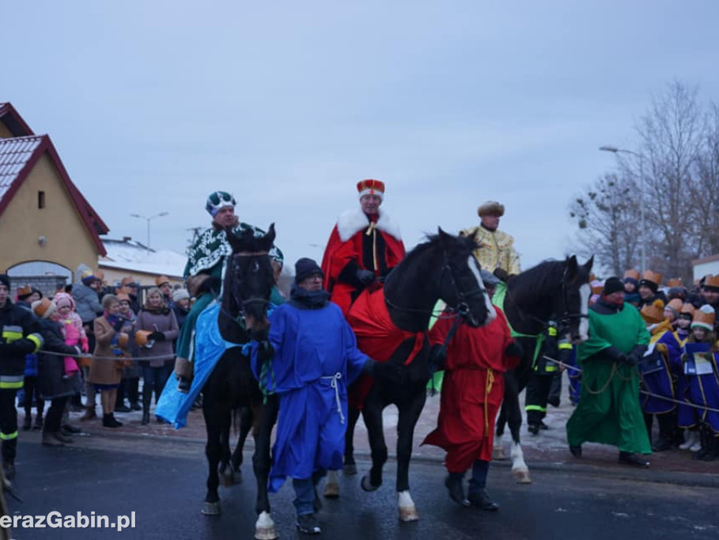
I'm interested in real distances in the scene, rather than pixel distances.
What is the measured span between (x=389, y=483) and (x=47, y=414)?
198 inches

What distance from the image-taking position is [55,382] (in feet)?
33.6

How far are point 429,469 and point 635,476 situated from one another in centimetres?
220

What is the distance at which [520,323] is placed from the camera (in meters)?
8.49

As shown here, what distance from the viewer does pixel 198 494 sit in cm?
771

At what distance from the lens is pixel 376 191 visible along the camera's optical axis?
7910 mm

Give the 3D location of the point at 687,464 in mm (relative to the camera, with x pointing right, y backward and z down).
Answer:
(3653, -8869, 2161)

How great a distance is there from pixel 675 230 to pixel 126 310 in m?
30.8

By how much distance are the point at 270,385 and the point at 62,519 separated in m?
2.23

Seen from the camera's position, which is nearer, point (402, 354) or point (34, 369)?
point (402, 354)

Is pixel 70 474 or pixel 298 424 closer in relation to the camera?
pixel 298 424

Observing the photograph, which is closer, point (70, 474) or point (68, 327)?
point (70, 474)

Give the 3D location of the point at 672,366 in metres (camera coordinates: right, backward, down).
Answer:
(3.85, -9.79, 1.18)

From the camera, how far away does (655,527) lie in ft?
21.2

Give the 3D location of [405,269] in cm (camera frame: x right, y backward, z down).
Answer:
(39, -678, 0)

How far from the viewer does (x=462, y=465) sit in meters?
6.91

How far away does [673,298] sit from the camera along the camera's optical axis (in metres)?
11.8

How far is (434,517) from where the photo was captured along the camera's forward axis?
681 cm

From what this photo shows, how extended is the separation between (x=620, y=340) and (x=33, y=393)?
9184 mm

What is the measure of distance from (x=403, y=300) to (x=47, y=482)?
442 cm

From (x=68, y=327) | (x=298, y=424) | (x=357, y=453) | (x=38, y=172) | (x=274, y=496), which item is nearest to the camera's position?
(x=298, y=424)

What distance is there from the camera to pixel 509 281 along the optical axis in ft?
28.9

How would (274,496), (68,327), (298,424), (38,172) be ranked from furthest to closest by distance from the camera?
1. (38,172)
2. (68,327)
3. (274,496)
4. (298,424)
